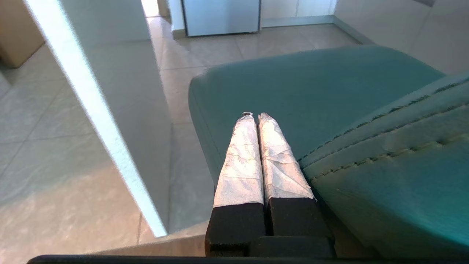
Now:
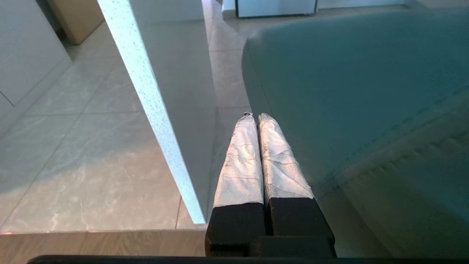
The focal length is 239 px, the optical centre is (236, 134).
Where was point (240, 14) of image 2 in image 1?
[190, 34]
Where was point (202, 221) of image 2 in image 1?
[164, 233]
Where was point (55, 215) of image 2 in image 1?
[2, 250]
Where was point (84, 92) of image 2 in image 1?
[27, 118]
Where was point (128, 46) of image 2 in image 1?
[79, 77]
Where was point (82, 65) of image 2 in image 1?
[24, 89]
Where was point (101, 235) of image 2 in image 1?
out of view
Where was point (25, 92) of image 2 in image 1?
out of view
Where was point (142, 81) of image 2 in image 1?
[94, 106]
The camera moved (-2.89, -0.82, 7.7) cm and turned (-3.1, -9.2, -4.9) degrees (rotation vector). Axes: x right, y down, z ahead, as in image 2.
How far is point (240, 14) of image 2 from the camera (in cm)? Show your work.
In image 1: (190, 34)
Lens distortion: small
Without the rotation = (190, 34) rotated by (3.1, 9.2, 4.9) degrees = (238, 18)
Disparity in y = 18 - 14 = 4 px, too small to triangulate
Depth ≈ 194.1 cm
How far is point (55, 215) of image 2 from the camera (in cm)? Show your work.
In image 1: (2, 250)
Lens distortion: too large to triangulate
Depth ≈ 84.5 cm
